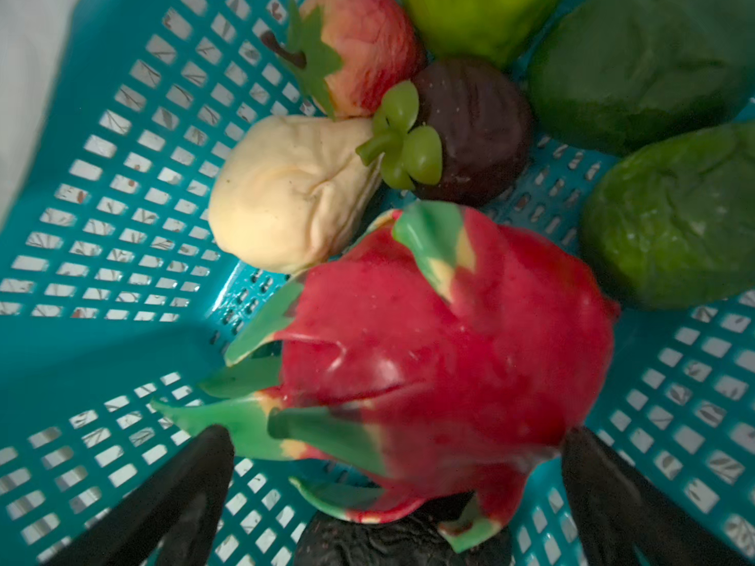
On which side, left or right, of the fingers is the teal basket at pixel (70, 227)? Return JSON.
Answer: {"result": "left"}
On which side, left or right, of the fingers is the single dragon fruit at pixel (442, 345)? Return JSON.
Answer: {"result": "right"}
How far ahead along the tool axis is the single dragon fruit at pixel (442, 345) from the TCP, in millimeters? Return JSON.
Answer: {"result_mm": 11}
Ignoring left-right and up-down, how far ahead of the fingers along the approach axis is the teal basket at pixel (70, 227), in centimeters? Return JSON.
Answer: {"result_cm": 7.8}
